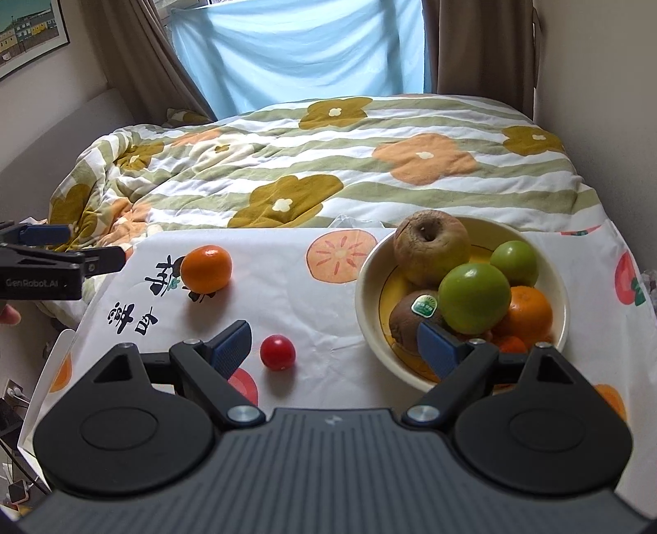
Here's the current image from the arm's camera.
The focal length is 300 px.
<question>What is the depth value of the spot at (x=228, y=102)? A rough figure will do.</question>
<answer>The spot at (x=228, y=102) lies at roughly 154 centimeters from the camera.</answer>
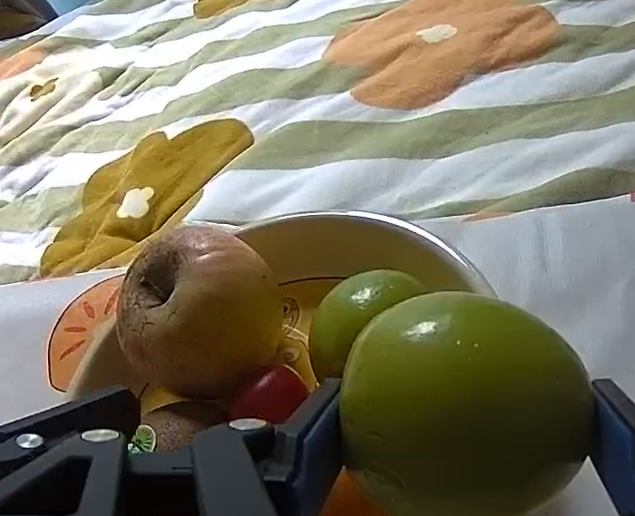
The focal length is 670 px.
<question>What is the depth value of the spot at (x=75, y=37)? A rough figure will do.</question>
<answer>The spot at (x=75, y=37) lies at roughly 123 centimeters from the camera.</answer>
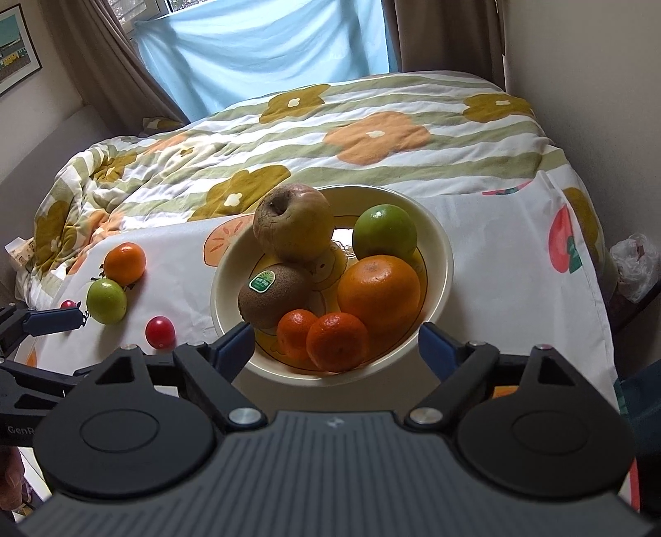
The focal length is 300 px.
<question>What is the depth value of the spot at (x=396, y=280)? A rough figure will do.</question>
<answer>The spot at (x=396, y=280) lies at roughly 20 centimeters from the camera.</answer>
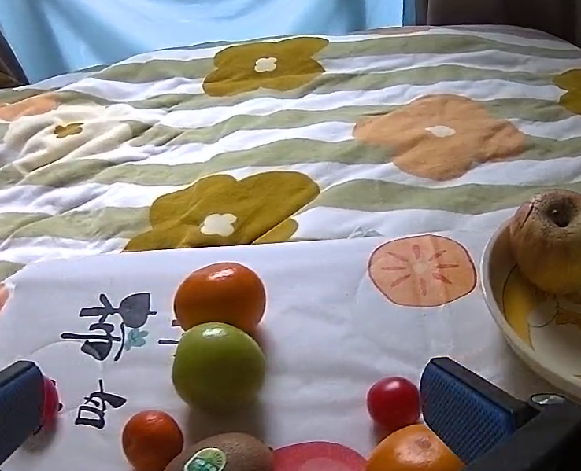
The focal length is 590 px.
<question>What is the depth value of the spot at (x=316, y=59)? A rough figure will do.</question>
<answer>The spot at (x=316, y=59) lies at roughly 125 centimeters from the camera.</answer>
